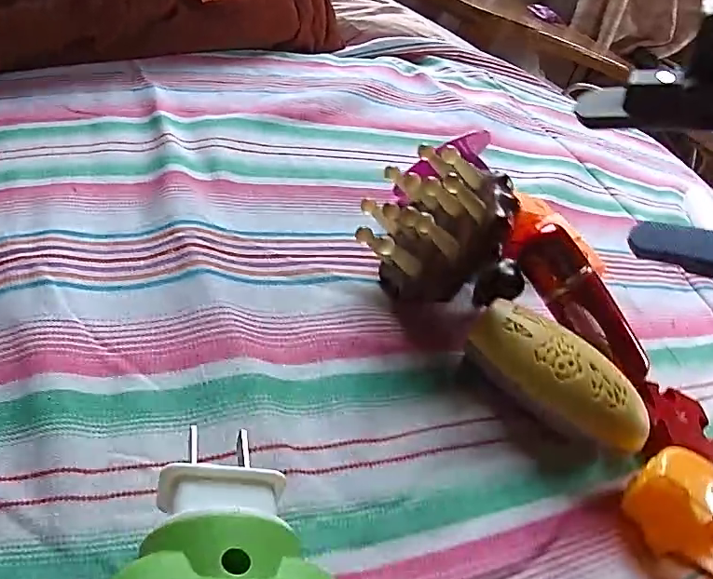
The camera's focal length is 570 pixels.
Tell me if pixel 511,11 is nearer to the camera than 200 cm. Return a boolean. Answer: True
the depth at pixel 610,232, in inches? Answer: Roughly 13.9 in from the viewpoint.
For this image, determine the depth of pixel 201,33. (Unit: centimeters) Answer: Looks like 36.6 cm.
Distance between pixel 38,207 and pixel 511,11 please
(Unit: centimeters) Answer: Estimated: 103.2 cm.
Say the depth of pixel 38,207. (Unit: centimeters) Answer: Approximately 20.0 cm.
